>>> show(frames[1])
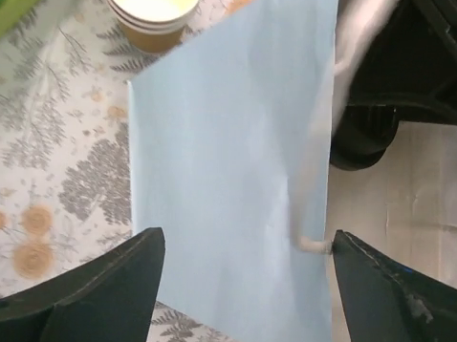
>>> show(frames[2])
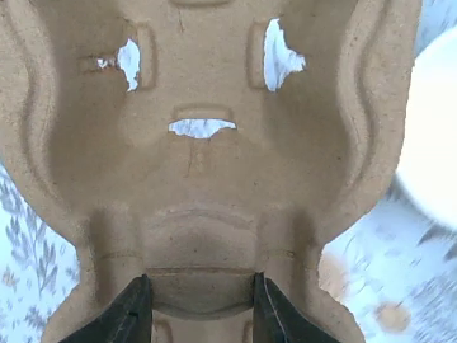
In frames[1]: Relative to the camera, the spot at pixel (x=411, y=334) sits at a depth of 0.075 metres.
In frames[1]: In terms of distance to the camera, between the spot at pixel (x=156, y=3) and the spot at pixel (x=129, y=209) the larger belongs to the spot at pixel (x=129, y=209).
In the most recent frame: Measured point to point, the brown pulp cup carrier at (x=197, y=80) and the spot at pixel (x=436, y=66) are 0.119 metres apart.
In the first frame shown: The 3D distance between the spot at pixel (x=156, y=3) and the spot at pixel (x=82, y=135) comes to 0.170 metres.
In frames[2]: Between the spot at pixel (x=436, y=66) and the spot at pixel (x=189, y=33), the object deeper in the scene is the spot at pixel (x=436, y=66).
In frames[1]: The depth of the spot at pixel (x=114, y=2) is 0.322 metres.
